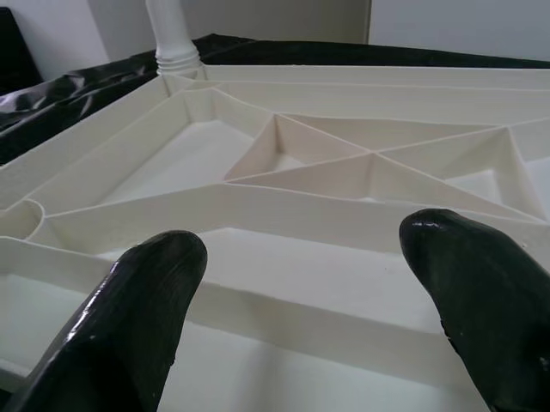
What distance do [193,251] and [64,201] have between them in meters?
0.14

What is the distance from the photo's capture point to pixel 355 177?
0.630 ft

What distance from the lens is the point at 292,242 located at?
17.5 cm

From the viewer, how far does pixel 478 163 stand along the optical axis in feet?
0.66

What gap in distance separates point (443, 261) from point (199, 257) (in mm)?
62

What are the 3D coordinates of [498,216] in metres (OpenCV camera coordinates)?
(0.093, 0.006, 0.144)

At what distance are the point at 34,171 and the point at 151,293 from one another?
0.17 m

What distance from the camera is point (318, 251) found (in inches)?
6.62

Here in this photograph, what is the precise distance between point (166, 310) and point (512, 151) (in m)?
0.20

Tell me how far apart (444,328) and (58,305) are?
5.93 inches

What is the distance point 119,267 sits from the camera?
0.234 ft

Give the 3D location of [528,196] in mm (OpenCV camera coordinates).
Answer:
(116, -2, 159)

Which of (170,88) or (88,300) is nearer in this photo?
(88,300)

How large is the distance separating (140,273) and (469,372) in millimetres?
71

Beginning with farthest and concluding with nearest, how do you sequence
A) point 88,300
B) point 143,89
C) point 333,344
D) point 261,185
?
point 143,89
point 261,185
point 333,344
point 88,300

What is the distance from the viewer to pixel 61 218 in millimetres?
175

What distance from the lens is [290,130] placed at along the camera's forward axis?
0.760 ft

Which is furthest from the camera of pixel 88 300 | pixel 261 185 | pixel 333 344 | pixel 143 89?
pixel 143 89

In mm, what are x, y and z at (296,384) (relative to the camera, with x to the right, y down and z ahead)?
(8, 65, 124)

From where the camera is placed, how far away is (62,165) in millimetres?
204

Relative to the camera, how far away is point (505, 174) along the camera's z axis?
7.44 inches

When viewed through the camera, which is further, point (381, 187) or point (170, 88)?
point (170, 88)

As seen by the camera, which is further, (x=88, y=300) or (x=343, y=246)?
(x=343, y=246)
